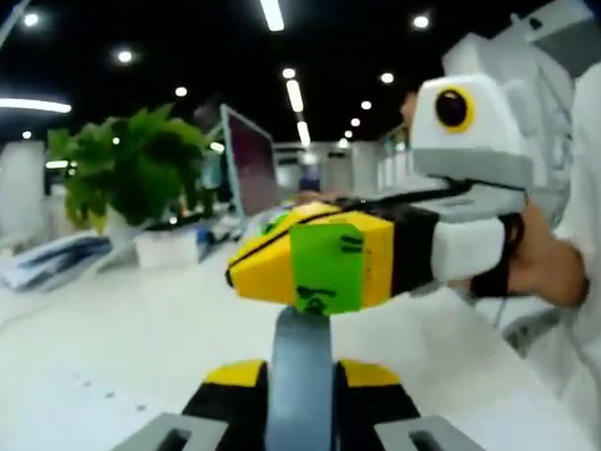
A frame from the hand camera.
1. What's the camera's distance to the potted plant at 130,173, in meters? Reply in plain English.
The camera depth at the potted plant at 130,173 is 0.272 m.
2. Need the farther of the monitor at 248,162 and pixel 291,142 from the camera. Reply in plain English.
In terms of distance to the camera, between the monitor at 248,162 and pixel 291,142 the larger belongs to pixel 291,142.
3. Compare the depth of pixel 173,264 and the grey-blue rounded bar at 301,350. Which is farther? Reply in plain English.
Of the pair pixel 173,264 and the grey-blue rounded bar at 301,350, the one farther out is pixel 173,264.
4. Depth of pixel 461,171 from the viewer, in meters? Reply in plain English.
The estimated depth of pixel 461,171 from the camera is 0.106 m.
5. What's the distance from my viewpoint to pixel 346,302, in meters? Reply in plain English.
The range from the camera to pixel 346,302 is 0.061 m.
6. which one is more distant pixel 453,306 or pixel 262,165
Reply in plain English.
Of the two, pixel 453,306 and pixel 262,165, the farther is pixel 262,165.
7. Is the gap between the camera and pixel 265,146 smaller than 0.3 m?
no
